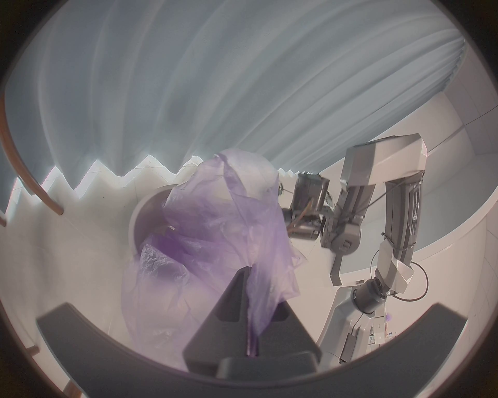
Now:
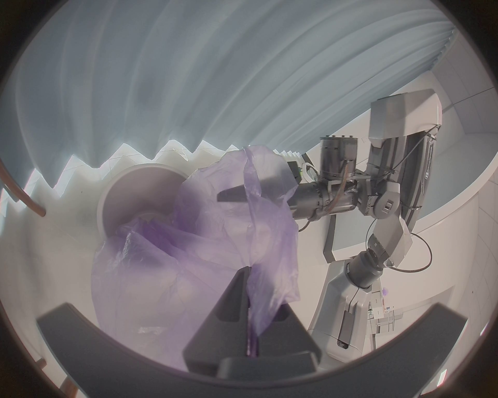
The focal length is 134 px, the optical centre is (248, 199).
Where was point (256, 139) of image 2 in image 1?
[273, 160]
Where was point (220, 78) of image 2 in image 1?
[247, 104]
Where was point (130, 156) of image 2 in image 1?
[154, 168]
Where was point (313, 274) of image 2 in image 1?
[318, 296]
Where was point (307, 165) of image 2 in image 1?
hidden
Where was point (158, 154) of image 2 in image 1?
[182, 168]
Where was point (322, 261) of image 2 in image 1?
[328, 283]
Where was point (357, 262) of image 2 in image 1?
[363, 290]
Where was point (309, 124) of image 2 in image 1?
[325, 147]
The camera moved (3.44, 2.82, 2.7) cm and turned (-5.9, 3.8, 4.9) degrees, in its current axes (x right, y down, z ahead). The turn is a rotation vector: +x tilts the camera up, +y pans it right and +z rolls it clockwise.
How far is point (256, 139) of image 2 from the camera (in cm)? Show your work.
In image 1: (273, 160)
Lens distortion: small
With the camera's turn undone = (273, 160) rotated by (5.9, -3.8, -4.9) degrees = (261, 143)
Shift in x = 261 - 256 = 5 px, too small to triangulate
Depth by eye ≈ 83.7 cm
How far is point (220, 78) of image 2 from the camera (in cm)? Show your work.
In image 1: (247, 104)
Lens distortion: too large to triangulate
Depth by eye ≈ 34.7 cm
